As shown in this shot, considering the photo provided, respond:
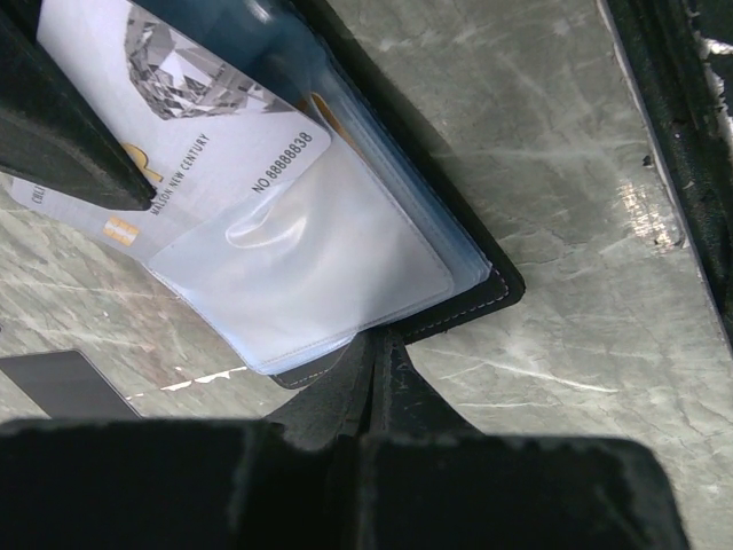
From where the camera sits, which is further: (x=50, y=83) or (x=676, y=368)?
(x=676, y=368)

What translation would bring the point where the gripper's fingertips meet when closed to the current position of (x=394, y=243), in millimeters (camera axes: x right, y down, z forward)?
(2, -26, -28)

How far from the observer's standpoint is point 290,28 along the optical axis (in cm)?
10.4

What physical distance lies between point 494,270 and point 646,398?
0.192ft

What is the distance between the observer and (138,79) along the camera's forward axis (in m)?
0.10

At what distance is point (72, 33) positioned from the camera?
9.4 cm

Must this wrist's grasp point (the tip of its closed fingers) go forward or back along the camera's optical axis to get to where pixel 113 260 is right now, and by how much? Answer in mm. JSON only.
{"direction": "forward", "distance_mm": 36}

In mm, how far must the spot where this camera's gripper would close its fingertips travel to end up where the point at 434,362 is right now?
20

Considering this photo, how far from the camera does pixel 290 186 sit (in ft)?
0.40

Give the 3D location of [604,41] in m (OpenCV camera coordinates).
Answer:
(0.044, -0.043, 0.087)

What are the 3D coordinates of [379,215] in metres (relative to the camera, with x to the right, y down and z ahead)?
(0.003, -0.014, 0.119)

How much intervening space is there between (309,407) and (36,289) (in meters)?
0.19

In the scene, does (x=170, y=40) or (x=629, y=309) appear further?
(x=629, y=309)

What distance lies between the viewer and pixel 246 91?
0.10 metres

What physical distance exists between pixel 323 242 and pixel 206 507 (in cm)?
9.9

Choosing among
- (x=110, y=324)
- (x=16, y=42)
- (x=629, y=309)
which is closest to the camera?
(x=16, y=42)

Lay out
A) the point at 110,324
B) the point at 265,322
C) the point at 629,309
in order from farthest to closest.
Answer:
the point at 110,324 → the point at 265,322 → the point at 629,309

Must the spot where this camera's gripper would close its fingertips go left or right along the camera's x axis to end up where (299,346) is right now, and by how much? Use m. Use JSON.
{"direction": "left", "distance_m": 0.025}

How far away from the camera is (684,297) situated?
110mm

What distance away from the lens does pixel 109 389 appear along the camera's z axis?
0.25 meters

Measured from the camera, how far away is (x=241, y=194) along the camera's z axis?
12.5cm

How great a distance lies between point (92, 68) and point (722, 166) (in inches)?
4.90

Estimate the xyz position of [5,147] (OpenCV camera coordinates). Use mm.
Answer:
(-76, -27, 110)

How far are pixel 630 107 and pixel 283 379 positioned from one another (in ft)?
0.46

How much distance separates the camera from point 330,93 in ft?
0.35

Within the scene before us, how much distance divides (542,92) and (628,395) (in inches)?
3.50

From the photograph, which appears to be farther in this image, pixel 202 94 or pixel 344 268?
pixel 344 268
